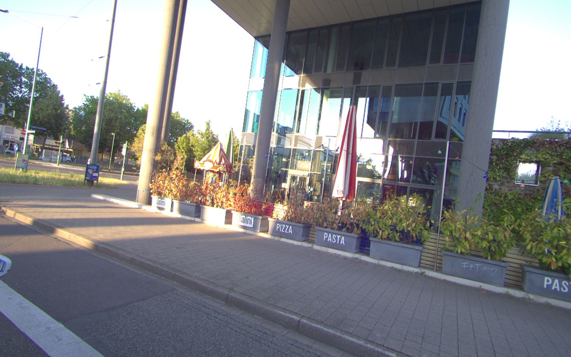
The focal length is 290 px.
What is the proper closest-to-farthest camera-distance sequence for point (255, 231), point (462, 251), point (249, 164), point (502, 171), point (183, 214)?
point (462, 251)
point (255, 231)
point (183, 214)
point (249, 164)
point (502, 171)

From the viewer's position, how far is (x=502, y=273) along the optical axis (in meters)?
5.15

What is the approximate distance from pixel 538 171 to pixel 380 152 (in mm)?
8994

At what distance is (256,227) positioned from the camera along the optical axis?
7749mm

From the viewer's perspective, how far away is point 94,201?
10.8m

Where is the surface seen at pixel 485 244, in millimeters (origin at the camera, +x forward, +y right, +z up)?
(5269, 3565, -1007)

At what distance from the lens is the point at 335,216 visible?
681 cm

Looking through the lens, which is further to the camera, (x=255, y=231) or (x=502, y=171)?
(x=502, y=171)

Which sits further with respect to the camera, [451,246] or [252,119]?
[252,119]

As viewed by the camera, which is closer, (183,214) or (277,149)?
(183,214)

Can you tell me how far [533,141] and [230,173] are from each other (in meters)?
16.1

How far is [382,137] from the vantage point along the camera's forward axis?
14831mm

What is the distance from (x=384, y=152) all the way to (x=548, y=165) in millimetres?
8926

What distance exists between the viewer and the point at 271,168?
713 inches

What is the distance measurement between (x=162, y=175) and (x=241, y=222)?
18.4 ft

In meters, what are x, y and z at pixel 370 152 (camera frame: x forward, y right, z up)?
(15.08, 4.31, 1.68)

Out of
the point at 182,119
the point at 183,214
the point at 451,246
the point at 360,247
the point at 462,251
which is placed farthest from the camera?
the point at 182,119

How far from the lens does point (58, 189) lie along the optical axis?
45.0ft

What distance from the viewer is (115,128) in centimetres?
5697

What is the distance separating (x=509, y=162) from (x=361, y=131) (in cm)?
862

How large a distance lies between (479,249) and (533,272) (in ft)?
2.63

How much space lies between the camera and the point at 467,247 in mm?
5301

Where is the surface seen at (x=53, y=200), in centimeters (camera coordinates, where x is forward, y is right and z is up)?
(967, -768, -45)
